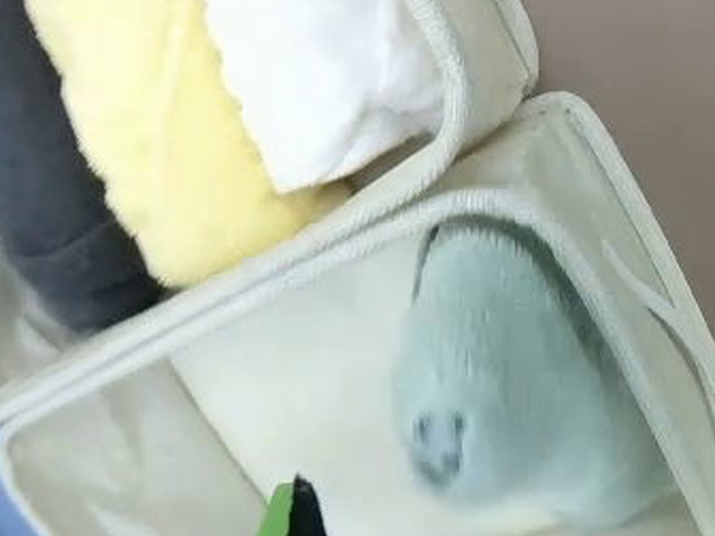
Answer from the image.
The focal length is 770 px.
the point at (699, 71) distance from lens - 0.29 meters
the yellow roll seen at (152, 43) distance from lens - 0.28 meters
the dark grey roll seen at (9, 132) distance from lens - 0.32 meters
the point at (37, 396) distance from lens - 0.29 meters
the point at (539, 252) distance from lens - 0.21 meters
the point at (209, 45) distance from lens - 0.29 meters
